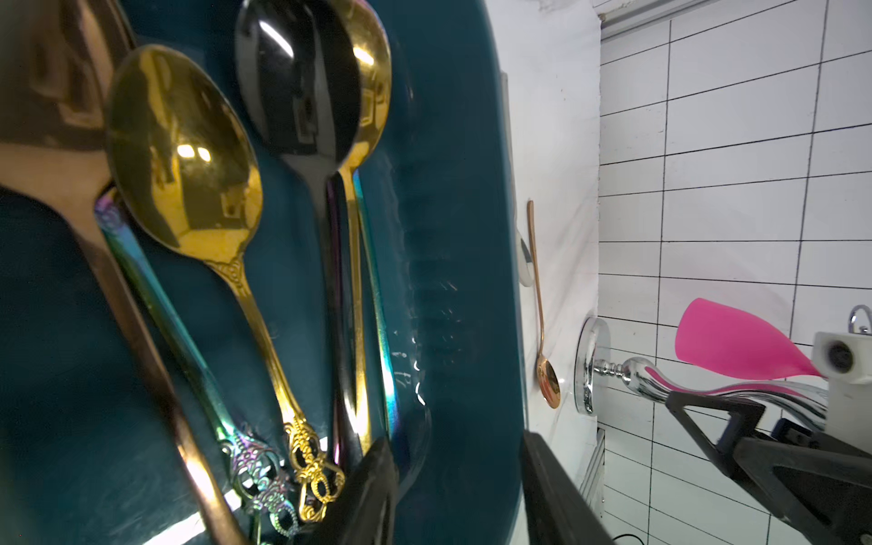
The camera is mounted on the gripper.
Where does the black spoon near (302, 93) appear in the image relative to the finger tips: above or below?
Above.
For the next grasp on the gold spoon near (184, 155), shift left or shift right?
Left.
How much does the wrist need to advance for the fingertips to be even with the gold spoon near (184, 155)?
~1.8 centimetres.
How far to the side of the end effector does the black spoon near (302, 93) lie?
4.6 centimetres left.
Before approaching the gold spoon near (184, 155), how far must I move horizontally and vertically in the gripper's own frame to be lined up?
6.6 centimetres left and 7.8 centimetres up.
